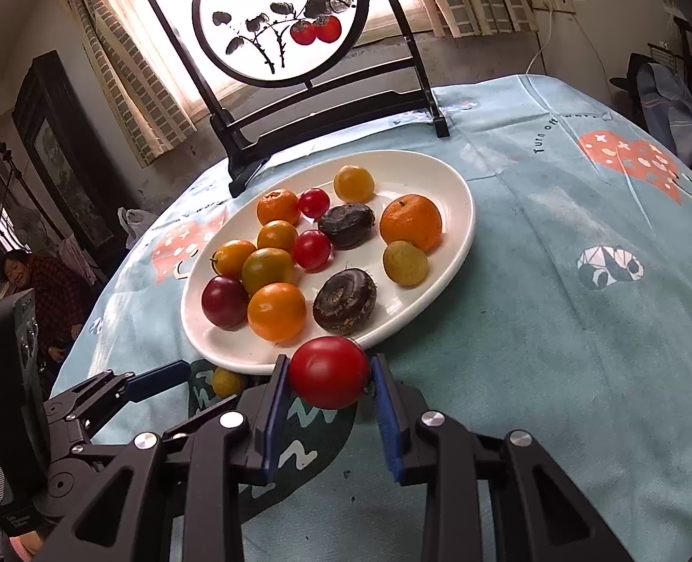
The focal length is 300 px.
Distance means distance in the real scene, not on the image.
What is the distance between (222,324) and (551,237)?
25.0cm

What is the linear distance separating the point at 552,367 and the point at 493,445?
0.085 m

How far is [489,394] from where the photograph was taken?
13.0 centimetres

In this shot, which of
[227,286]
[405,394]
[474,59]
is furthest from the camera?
[474,59]

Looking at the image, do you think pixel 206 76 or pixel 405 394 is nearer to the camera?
pixel 405 394

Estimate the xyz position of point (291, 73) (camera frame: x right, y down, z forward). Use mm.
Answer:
(-83, -329, 382)

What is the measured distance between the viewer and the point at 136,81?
2.547ft

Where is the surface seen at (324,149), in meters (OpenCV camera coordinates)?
(-0.033, -0.219, 0.459)

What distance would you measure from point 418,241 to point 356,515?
166mm

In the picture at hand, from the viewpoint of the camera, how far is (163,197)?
1340 millimetres

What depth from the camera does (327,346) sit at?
0.111 m

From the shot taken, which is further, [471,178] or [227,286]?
[471,178]

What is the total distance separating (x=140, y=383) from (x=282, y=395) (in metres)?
0.145

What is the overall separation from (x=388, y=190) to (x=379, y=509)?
10.43 inches

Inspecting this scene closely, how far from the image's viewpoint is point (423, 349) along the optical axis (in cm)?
16.3

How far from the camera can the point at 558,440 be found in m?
0.098

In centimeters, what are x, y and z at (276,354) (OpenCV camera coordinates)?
(-4.5, 4.9, 18.8)

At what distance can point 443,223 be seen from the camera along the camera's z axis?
0.215 metres

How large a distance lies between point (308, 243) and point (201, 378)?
0.448 feet

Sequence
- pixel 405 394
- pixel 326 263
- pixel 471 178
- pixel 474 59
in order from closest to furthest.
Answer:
pixel 405 394 < pixel 326 263 < pixel 471 178 < pixel 474 59

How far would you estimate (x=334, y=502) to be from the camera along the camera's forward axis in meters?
0.120

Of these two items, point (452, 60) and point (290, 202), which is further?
point (452, 60)

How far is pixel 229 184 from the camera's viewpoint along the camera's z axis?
1.531 feet
